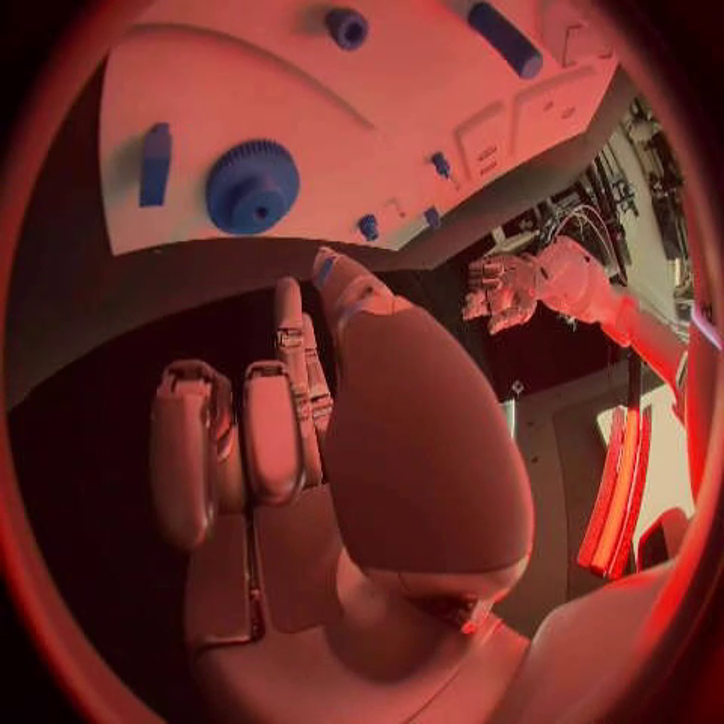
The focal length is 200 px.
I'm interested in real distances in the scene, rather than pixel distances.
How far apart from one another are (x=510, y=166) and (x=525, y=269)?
134 mm

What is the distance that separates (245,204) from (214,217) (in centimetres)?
2.4

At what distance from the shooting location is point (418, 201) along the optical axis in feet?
0.743

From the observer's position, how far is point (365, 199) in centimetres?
18.4

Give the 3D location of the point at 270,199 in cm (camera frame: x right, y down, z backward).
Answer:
(-5.1, -7.8, -10.3)

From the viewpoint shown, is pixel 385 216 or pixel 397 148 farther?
pixel 385 216

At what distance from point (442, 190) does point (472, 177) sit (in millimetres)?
44

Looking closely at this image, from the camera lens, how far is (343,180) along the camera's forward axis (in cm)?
14.6

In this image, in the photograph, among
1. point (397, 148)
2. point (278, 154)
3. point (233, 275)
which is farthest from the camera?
point (233, 275)

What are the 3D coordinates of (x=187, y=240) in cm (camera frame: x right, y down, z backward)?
(-12.7, -7.3, -11.4)

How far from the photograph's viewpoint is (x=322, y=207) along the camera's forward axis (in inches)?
6.61

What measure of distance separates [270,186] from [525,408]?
9.392ft

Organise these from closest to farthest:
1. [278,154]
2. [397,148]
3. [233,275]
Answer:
[278,154], [397,148], [233,275]

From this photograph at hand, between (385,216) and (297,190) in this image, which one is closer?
(297,190)

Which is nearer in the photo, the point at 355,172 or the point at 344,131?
the point at 344,131

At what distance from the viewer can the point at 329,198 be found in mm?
161

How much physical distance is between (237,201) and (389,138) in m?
0.116

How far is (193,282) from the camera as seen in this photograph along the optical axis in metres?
0.164

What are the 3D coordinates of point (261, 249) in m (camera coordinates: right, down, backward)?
(-0.098, -0.094, -0.190)

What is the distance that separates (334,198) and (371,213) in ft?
0.218

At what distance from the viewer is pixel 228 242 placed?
151 millimetres

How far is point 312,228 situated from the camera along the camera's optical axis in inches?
7.51

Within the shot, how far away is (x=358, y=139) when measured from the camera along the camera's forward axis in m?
0.113
